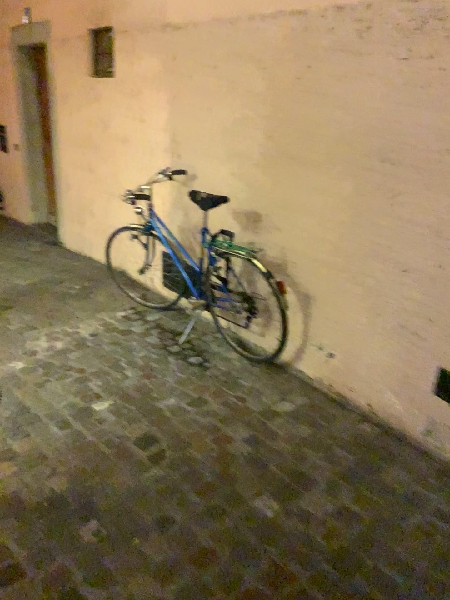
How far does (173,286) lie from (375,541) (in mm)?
2586

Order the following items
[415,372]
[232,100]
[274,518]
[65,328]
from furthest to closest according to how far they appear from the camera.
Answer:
[65,328] → [232,100] → [415,372] → [274,518]

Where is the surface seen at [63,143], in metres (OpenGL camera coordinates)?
(-1.53, 1.43, -4.74)

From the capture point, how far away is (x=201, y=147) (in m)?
3.20

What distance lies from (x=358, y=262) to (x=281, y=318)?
679mm

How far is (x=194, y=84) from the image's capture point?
315 cm

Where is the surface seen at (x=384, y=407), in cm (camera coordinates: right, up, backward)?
(72, -51, -224)

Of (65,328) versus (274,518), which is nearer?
(274,518)

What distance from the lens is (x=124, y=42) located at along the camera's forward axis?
3842 mm

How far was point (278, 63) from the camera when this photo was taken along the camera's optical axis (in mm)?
2480

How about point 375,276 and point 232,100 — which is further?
point 232,100

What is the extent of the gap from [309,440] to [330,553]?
62 cm

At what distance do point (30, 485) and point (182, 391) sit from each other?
0.89 metres

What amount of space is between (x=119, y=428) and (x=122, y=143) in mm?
2702

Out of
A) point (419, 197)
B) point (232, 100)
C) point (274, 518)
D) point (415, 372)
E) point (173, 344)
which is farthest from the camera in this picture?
point (173, 344)

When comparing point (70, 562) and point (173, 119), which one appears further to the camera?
point (173, 119)

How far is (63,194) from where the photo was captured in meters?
4.95

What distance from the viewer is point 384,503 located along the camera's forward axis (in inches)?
70.8

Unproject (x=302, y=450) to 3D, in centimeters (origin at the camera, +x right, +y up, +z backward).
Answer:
(33, -65, -209)

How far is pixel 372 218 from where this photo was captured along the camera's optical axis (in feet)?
7.09

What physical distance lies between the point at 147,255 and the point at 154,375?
54.1 inches

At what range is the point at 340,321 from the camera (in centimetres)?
242

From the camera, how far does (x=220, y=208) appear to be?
9.90 ft
